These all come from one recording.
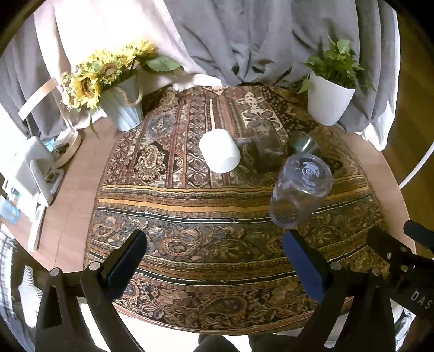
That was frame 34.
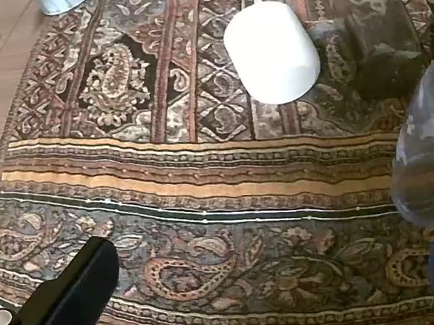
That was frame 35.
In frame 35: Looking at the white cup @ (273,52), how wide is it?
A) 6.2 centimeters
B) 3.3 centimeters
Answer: A
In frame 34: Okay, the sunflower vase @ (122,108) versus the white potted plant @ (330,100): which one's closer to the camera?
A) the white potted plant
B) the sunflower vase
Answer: A
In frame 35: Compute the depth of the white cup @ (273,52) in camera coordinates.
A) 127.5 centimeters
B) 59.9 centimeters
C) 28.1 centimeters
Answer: C
